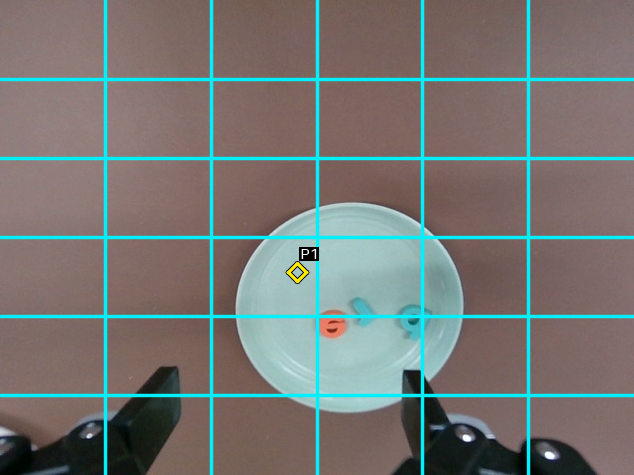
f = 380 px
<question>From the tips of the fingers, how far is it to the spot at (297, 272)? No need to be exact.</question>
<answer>roughly 8 in</answer>
